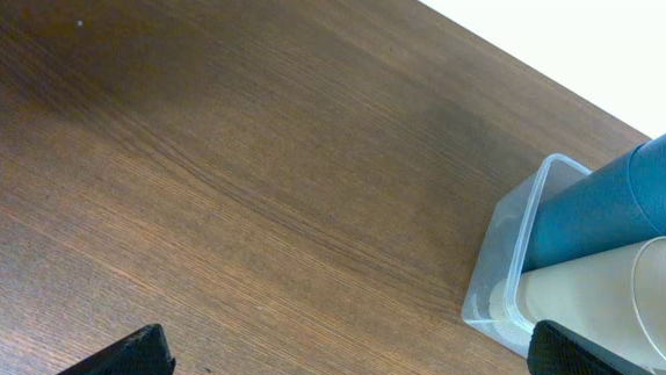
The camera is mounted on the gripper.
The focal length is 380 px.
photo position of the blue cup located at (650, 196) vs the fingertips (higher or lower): Higher.
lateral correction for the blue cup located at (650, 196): Right.
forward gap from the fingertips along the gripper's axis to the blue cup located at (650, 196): 0.173 m.
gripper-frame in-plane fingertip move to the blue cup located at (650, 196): Right: 0.213 m, then down: 0.037 m.
